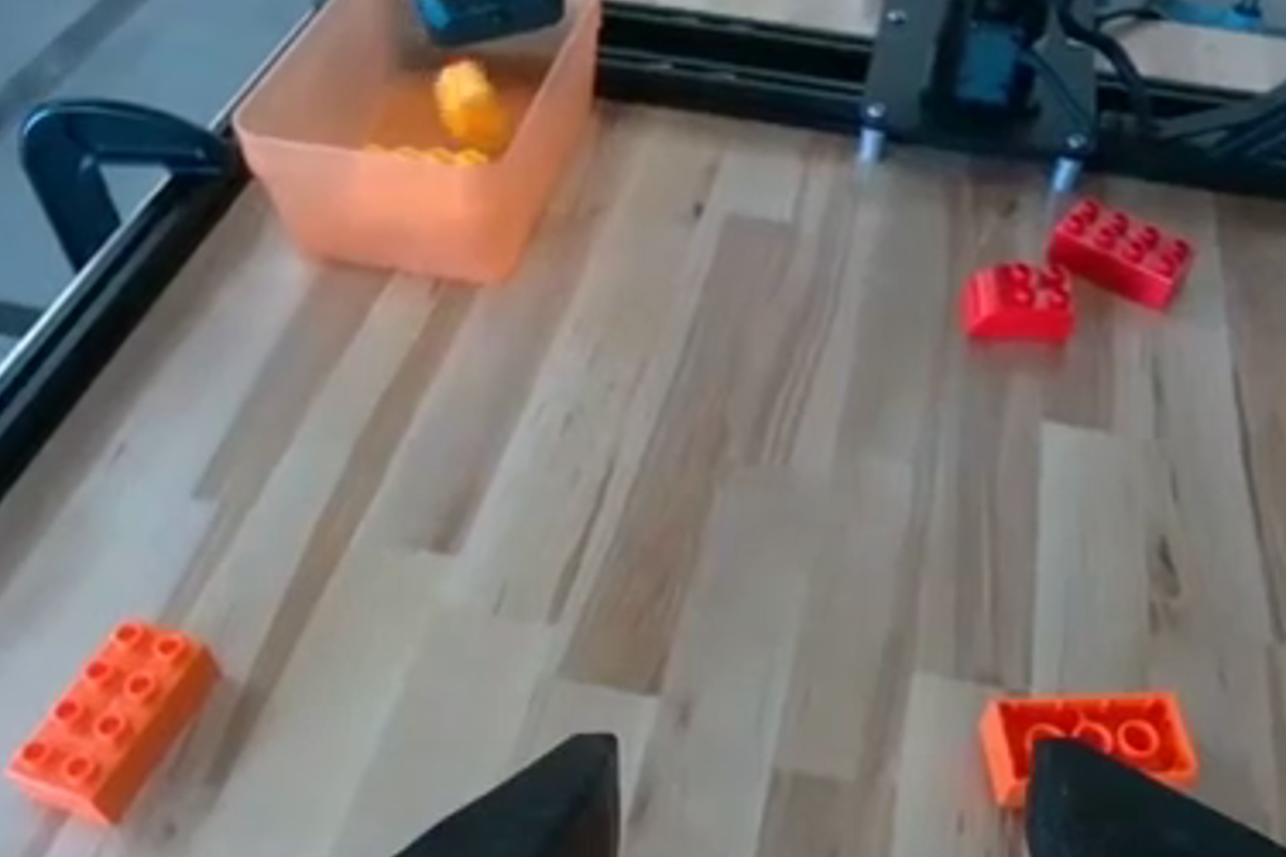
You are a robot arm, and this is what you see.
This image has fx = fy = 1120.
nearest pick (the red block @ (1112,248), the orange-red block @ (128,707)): the orange-red block
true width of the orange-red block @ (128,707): 3.7 cm
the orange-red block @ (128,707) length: 6.6 cm
